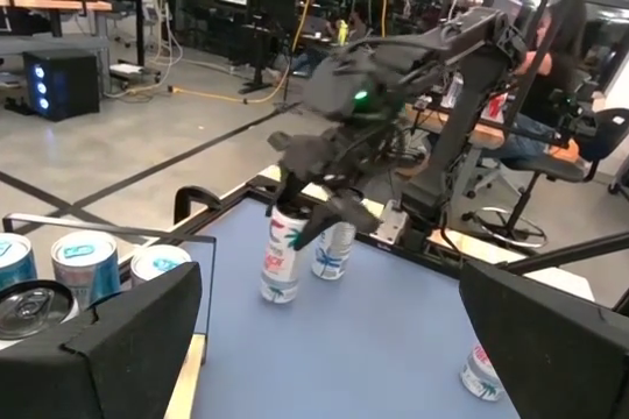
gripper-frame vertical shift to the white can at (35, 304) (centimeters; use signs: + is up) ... -10.1
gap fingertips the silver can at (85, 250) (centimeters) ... 33.6
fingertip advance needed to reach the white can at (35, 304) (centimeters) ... 13.6
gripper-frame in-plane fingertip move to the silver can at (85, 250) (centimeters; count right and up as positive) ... [-21.8, -10.4]
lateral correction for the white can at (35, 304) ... left
